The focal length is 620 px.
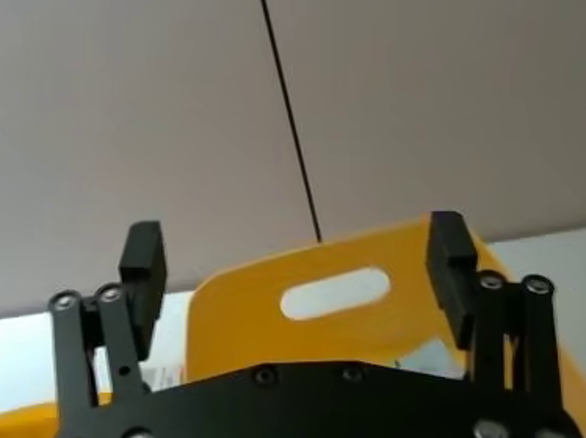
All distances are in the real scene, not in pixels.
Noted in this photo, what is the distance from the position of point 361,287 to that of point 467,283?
0.402 metres

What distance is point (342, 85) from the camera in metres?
0.484

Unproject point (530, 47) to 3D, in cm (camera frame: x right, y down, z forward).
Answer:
(17.8, -12.9, 45.7)

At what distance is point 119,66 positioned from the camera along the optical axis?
0.467 metres

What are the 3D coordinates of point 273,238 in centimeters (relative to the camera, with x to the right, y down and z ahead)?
(-1.8, 1.7, 57.5)

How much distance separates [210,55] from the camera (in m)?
0.467

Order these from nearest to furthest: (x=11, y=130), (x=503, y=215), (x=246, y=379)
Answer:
(x=246, y=379) < (x=11, y=130) < (x=503, y=215)

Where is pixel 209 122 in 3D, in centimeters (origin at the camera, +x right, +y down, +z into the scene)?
(-6.9, -8.0, 50.1)

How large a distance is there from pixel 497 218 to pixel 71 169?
373 mm

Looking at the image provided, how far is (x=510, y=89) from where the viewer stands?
47.8 centimetres

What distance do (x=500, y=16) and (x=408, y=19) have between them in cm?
6.7

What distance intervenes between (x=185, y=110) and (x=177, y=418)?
402mm

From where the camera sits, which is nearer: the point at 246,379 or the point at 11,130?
the point at 246,379

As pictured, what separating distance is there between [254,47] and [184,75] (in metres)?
0.060

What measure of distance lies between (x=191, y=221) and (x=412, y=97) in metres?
0.223

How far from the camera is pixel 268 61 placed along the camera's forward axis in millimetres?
473

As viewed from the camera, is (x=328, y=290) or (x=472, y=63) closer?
(x=472, y=63)

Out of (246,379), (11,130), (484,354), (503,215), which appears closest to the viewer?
(246,379)

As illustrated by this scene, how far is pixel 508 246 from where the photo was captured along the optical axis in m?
0.566

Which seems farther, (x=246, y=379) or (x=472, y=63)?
(x=472, y=63)

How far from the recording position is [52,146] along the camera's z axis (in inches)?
19.86

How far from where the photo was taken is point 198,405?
0.119m

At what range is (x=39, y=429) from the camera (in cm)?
40.4
